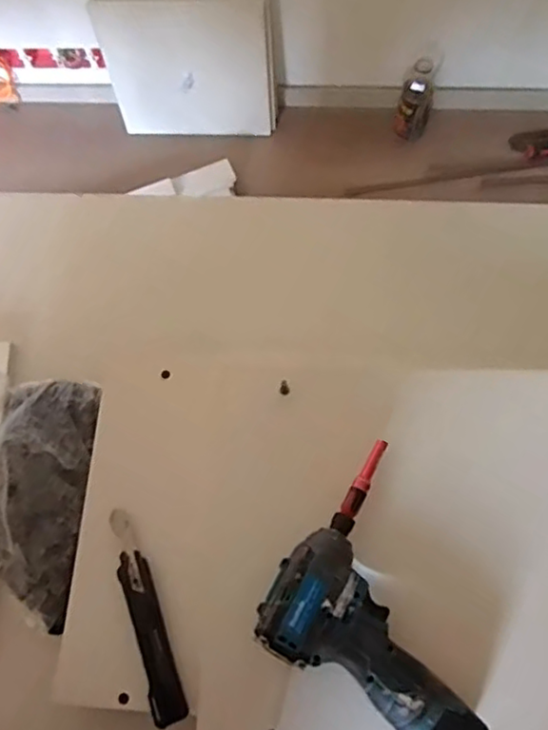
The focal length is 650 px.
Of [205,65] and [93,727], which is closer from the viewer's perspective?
[93,727]

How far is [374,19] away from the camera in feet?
5.148

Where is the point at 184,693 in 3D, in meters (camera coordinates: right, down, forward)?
(-0.079, 0.291, 0.585)

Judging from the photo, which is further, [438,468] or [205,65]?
[205,65]

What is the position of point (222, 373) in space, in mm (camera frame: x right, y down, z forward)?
(-53, 8, 671)

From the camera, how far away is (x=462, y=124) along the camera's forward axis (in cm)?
170.2

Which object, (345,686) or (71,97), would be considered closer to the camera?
(345,686)

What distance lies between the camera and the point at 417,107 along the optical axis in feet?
5.349

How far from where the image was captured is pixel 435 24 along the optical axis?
5.163 ft

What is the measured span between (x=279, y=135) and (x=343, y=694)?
58.47 inches

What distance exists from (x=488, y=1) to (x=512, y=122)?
308 mm

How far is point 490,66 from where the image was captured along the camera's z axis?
1647mm

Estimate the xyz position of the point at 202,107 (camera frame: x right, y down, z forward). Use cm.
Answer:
(-18.4, -66.3, 163.6)

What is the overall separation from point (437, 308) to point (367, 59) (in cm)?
112.6

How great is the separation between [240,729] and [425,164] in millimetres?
1503

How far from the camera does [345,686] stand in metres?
0.560

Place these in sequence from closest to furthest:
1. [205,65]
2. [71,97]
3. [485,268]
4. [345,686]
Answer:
1. [345,686]
2. [485,268]
3. [205,65]
4. [71,97]

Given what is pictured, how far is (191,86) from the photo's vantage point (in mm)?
1594

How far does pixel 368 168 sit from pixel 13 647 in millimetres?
1433

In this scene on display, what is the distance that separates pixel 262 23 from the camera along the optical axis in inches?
58.57

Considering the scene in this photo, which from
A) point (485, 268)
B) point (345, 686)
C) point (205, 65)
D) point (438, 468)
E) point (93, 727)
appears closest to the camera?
point (345, 686)

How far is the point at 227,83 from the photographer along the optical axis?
1.591m

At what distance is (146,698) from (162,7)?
1.453 m
